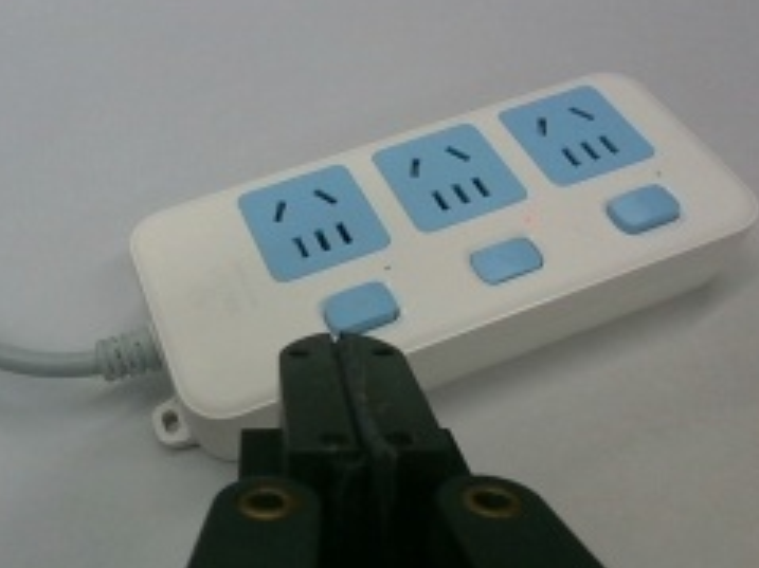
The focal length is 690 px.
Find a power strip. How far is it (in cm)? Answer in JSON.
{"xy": [465, 239], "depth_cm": 18.8}
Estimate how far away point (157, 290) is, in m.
0.185
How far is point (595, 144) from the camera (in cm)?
20.5
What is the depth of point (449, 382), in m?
0.198
